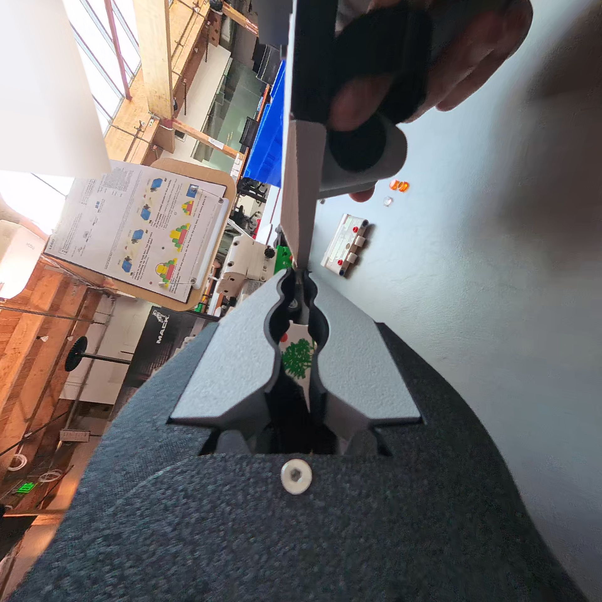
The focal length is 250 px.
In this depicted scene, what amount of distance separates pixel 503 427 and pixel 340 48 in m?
0.157

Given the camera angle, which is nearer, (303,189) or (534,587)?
(534,587)

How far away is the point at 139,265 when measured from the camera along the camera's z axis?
59.5cm

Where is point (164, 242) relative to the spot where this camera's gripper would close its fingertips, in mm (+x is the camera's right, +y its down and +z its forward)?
(-319, -123, 439)

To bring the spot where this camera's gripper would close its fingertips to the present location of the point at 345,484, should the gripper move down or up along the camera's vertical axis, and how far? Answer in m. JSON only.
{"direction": "down", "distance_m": 0.050}

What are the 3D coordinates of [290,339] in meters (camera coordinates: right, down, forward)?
(-0.009, 0.031, 0.199)

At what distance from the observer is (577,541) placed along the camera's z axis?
0.243ft

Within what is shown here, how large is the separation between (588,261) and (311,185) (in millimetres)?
107

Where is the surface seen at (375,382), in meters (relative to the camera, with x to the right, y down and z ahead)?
(0.022, 0.024, 0.074)

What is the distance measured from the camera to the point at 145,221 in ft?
1.984

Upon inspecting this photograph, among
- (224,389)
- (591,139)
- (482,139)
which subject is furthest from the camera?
(482,139)

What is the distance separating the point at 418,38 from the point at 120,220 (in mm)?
718

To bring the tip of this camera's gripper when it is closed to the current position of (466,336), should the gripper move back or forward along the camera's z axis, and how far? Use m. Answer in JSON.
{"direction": "back", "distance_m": 0.032}

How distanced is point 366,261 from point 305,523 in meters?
0.195

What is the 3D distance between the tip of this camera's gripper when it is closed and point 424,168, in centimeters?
12.5

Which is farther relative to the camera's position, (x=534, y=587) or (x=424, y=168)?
(x=424, y=168)

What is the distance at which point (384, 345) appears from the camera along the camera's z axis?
3.41 inches

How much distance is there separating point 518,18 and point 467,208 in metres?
0.074

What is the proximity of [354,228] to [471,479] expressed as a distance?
20.3 centimetres

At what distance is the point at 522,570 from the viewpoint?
0.039 metres

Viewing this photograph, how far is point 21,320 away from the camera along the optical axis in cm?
441.3

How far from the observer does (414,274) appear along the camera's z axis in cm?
16.2

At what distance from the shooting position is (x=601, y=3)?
0.111 meters

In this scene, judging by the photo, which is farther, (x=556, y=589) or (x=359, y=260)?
(x=359, y=260)

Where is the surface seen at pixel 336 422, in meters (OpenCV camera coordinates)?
(0.010, 0.034, 0.072)

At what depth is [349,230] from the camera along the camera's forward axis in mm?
238

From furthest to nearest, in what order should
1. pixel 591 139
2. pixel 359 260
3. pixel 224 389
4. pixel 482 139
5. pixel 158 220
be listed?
pixel 158 220 → pixel 359 260 → pixel 482 139 → pixel 591 139 → pixel 224 389
